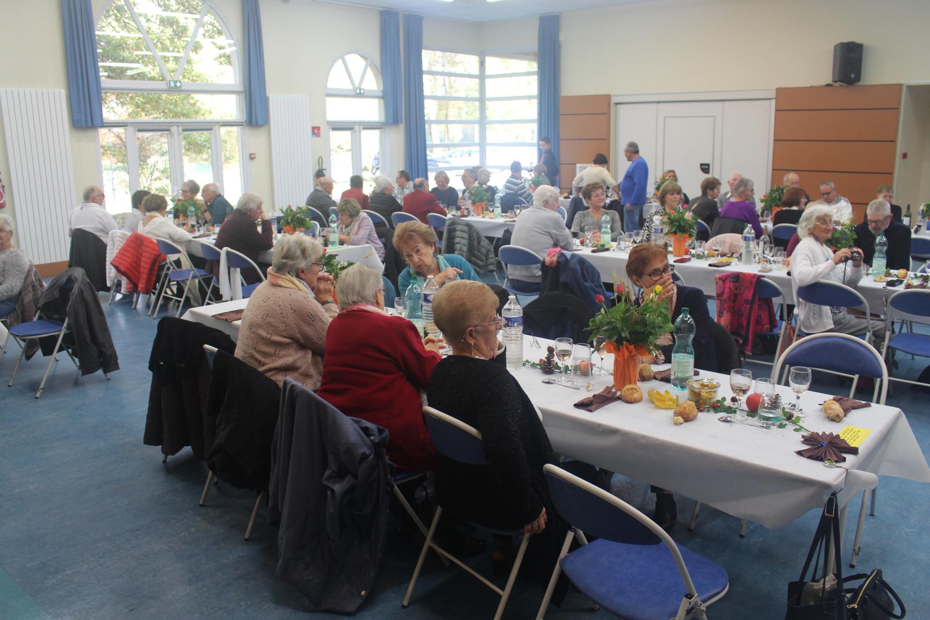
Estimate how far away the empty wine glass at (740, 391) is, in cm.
288.9
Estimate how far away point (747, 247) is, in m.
6.016
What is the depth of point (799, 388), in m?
2.779
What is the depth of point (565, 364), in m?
3.371
